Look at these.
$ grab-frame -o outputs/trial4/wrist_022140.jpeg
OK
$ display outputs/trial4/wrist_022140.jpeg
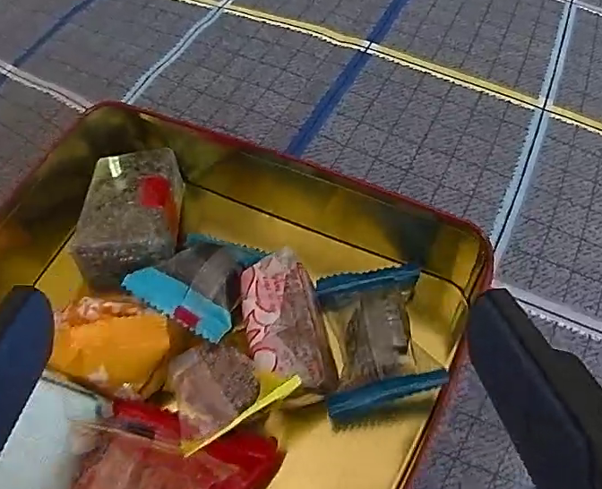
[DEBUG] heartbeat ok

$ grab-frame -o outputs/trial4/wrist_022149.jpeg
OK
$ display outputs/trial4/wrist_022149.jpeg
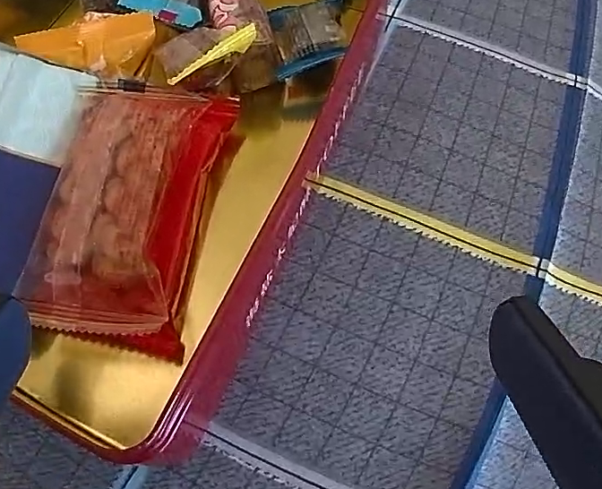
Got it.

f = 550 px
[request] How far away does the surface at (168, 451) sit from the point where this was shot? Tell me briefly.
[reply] Estimated at 15.2 centimeters.
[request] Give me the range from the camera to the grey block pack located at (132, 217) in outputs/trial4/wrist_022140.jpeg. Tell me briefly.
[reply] It's 20.6 centimeters away.
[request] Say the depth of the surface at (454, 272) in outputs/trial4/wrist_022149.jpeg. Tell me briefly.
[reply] It's about 21.3 centimeters away.
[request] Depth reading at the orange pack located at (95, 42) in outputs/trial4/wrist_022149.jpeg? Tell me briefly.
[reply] 22.2 centimeters or so.
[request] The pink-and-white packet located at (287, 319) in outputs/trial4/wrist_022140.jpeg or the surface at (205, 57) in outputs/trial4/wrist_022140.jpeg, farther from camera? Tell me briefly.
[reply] The surface at (205, 57) in outputs/trial4/wrist_022140.jpeg is deeper.
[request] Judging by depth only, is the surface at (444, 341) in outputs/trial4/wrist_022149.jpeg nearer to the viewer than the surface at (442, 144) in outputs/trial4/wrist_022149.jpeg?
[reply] Yes
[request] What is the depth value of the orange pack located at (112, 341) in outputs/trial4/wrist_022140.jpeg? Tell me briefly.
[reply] Maybe 18.4 centimeters.
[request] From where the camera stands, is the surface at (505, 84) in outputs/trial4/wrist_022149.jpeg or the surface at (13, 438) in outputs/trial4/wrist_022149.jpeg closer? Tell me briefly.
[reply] The surface at (13, 438) in outputs/trial4/wrist_022149.jpeg sits closer.
